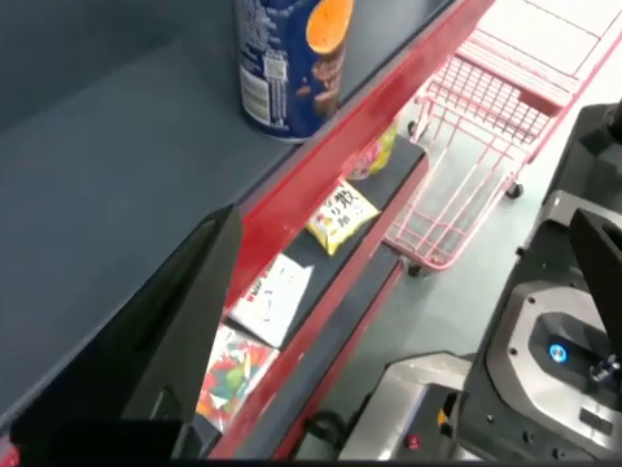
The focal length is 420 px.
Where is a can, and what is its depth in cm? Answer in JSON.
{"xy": [292, 31], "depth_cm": 22.6}
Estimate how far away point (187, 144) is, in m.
0.268
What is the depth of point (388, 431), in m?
0.897
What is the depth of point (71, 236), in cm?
22.3
